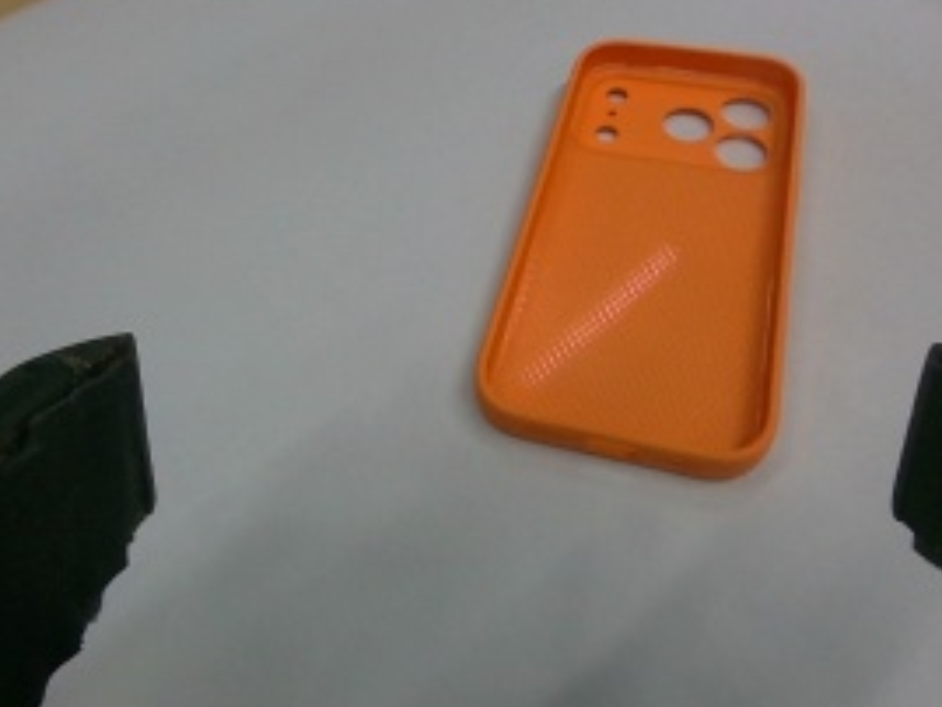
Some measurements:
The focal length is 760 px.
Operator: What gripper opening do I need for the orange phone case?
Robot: 0.076 meters
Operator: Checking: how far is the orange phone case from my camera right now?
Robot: 0.203 meters
